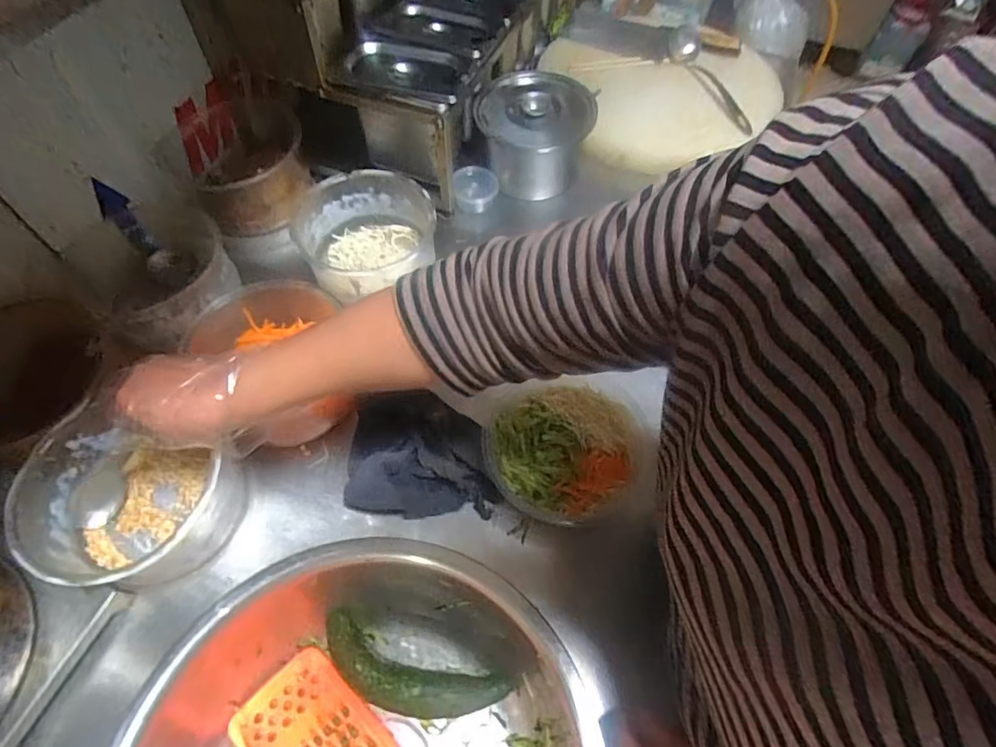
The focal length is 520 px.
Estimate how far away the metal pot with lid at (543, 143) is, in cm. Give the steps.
Edges: (535, 70), (535, 201)
True size ≈ 19.8 cm
Size in the image = 201 − 70 = 131 px
Distance = focal length × true size ÷ size in the image = 520 × 19.8 ÷ 131 = 78.6 cm
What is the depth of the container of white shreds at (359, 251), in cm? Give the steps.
Edges: (304, 260), (427, 193)
True size ≈ 18.3 cm
Size in the image = √((427 − 304)² + (260 − 193)²) = 140 px
Distance = focal length × true size ÷ size in the image = 520 × 18.3 ÷ 140 = 68.0 cm
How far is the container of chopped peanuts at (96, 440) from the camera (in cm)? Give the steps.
Edges: (6, 496), (248, 495)
True size ≈ 23.2 cm
Size in the image = √((248 − 6)² + (496 − 495)²) = 242 px
Distance = focal length × true size ÷ size in the image = 520 × 23.2 ÷ 242 = 49.9 cm
